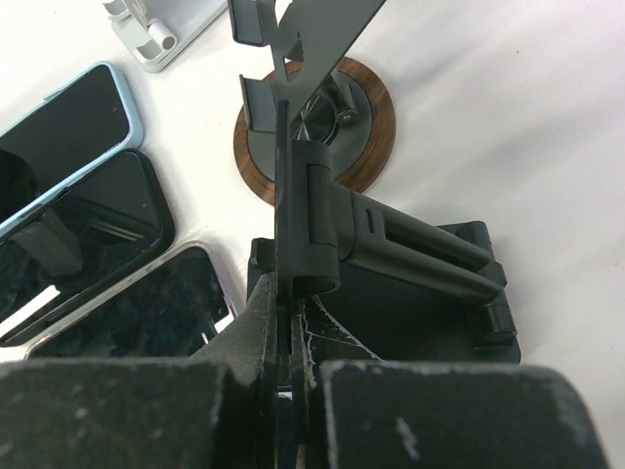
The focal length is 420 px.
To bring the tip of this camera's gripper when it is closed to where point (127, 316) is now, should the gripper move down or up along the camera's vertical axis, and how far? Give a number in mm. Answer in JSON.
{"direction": "down", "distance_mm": 30}

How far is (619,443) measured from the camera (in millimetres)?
174

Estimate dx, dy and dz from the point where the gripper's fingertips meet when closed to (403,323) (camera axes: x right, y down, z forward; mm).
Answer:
(46, 19, 24)

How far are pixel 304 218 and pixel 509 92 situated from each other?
0.518ft

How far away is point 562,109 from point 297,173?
0.157 meters

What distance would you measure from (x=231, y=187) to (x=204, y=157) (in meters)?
0.029

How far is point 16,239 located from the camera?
10.89 inches

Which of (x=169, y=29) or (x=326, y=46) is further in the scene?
(x=169, y=29)

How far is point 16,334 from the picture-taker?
0.262m

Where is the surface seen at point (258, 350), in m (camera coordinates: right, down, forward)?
(-0.011, 0.022, 0.081)

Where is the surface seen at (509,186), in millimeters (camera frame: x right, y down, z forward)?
(94, -23, 206)

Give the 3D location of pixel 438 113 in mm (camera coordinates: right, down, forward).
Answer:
(65, -63, 223)

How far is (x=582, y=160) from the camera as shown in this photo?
0.199 metres

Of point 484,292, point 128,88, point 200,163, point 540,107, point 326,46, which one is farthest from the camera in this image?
point 128,88

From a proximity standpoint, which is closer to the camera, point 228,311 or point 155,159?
point 228,311

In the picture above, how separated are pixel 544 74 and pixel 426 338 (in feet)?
0.471

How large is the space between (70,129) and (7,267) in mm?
103

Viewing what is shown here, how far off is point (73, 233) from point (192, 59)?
13.8cm

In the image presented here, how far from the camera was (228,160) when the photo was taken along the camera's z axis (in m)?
0.252

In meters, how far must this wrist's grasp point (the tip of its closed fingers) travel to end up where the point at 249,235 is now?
0.094

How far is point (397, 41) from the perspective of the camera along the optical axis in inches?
9.34

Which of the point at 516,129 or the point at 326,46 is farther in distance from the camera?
the point at 516,129

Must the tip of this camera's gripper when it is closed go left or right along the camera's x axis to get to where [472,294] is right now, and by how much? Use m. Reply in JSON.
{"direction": "right", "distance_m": 0.070}

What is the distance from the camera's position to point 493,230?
8.01 inches

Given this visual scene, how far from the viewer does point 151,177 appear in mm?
259

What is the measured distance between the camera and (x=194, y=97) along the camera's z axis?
0.269 metres

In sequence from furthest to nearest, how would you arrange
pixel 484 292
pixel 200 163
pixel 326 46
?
pixel 200 163, pixel 484 292, pixel 326 46
